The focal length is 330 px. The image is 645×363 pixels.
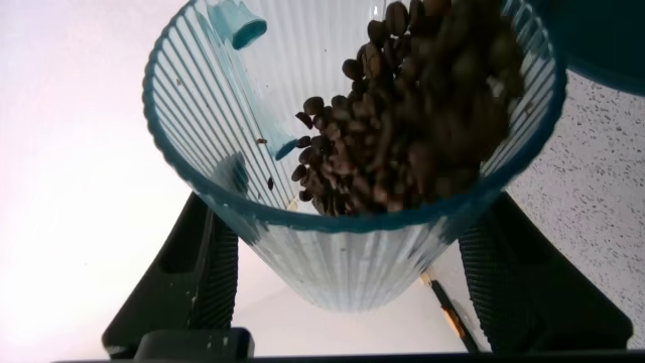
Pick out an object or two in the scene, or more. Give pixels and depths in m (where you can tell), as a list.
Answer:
- cup (334, 263)
- brown pellets (422, 111)
- basin (604, 40): 0.100 m

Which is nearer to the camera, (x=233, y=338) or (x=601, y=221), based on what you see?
(x=233, y=338)

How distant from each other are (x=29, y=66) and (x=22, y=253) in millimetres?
419

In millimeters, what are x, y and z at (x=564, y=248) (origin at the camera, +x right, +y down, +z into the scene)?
(236, 65, 306)

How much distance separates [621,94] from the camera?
179mm

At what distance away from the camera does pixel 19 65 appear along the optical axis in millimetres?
392

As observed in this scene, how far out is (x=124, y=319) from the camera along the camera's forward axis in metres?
0.069

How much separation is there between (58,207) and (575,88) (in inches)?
28.49

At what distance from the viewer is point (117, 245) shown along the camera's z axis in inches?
27.28

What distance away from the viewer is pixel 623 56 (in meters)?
0.096

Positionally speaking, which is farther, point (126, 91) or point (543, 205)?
point (126, 91)

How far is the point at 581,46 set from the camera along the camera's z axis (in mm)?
101

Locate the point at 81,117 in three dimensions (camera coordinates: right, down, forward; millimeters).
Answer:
(-338, -91, 464)

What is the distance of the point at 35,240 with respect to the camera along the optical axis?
60.8cm

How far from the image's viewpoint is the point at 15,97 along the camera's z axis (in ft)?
1.367

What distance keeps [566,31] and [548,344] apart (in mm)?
96

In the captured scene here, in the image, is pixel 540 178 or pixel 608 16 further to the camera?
pixel 540 178

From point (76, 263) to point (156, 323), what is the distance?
0.804 metres
